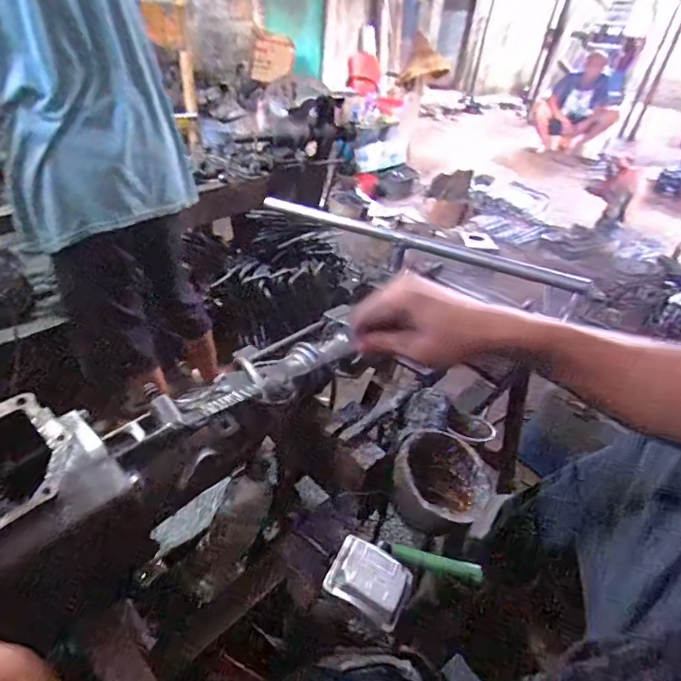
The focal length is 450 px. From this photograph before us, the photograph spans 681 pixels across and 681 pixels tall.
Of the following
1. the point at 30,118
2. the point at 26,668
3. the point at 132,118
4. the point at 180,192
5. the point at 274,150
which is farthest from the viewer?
the point at 274,150

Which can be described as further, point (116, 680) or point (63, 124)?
point (63, 124)

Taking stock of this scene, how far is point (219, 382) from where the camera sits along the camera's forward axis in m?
0.535

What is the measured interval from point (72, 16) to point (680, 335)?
91.18 inches

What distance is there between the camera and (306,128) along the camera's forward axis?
187.5 centimetres

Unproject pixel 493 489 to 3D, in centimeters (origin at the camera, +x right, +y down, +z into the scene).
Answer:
(20.0, 19.8, 60.4)

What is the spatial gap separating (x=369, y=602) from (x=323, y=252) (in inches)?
59.93

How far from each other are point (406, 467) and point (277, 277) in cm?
123.4

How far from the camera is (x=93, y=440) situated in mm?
416

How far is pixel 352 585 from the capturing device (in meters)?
0.488

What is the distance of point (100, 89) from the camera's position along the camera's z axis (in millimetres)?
811

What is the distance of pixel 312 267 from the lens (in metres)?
1.900

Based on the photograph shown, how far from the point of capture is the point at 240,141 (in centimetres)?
177.2

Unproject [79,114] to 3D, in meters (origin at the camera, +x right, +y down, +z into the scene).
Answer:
(-0.476, -0.412, 0.797)

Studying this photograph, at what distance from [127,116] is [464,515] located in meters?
0.917

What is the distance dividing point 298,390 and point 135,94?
0.702m

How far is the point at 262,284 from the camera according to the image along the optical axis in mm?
1712

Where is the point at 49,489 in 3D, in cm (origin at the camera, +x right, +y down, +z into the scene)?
(-24.7, 12.6, 36.1)

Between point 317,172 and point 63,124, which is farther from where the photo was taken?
point 317,172

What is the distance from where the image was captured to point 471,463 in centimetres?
62.1

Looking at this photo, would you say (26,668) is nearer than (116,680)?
Yes

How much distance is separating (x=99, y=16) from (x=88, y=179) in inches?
10.99

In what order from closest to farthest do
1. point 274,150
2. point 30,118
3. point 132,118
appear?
1. point 30,118
2. point 132,118
3. point 274,150
